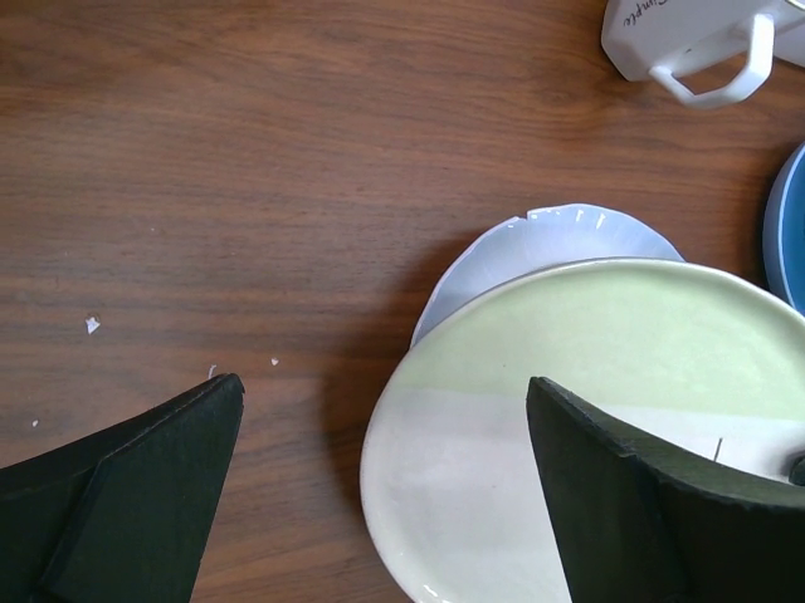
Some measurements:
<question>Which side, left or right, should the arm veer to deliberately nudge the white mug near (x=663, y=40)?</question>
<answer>Right</answer>
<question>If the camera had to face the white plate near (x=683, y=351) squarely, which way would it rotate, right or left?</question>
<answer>Right</answer>
